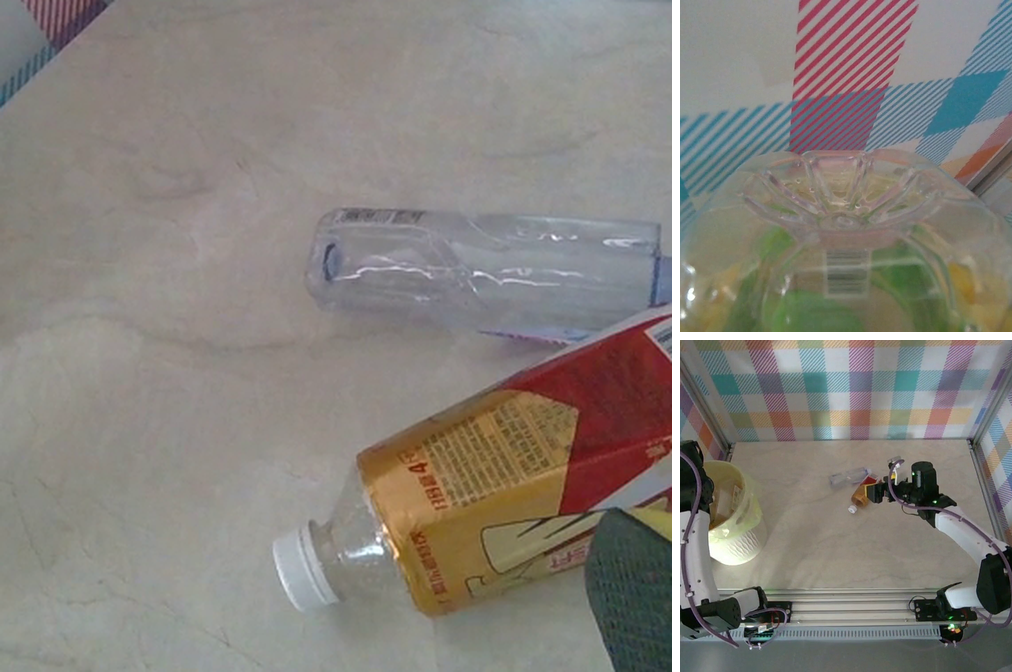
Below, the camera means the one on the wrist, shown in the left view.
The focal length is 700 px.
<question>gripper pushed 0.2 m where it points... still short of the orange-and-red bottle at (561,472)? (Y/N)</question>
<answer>N</answer>
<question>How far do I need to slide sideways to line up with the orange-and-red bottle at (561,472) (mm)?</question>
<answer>Lining my fingers up with the orange-and-red bottle at (561,472) takes a sideways move of 107 mm right.</answer>
